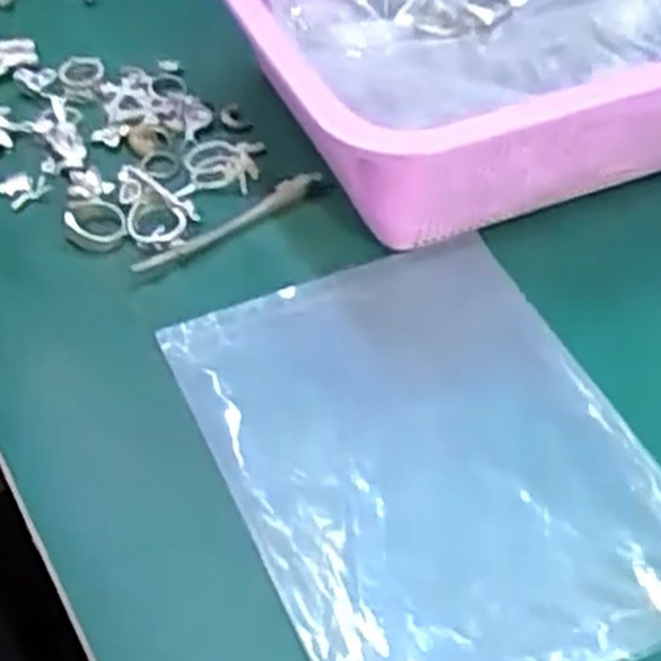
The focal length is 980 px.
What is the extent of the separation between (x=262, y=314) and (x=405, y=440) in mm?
86

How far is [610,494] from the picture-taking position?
352mm

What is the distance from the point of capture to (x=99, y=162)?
482 millimetres

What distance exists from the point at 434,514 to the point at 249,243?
163mm

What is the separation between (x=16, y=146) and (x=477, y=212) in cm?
22.4

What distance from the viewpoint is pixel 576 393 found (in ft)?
1.259

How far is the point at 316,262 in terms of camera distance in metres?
0.434

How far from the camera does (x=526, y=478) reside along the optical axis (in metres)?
0.362

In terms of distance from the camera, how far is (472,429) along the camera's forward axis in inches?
14.71

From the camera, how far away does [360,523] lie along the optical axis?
0.345 meters

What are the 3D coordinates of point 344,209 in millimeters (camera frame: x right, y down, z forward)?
(6, -53, 459)

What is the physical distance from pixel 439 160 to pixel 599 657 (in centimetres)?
18.2

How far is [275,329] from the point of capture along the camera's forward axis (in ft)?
1.340

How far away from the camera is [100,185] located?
1.519 feet

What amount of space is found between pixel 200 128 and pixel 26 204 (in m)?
0.093

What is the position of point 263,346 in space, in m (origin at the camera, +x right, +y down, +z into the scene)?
(-0.028, 0.007, 0.405)

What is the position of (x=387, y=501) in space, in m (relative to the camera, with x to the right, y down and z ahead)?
(0.021, 0.062, 0.353)

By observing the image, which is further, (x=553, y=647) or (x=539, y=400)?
(x=539, y=400)

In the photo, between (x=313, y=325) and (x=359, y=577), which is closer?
(x=359, y=577)

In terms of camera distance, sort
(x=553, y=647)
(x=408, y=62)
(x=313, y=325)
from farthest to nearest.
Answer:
(x=408, y=62) > (x=313, y=325) > (x=553, y=647)

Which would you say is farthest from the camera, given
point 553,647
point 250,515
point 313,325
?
point 313,325

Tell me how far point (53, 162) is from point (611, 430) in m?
0.285

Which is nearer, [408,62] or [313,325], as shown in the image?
[313,325]
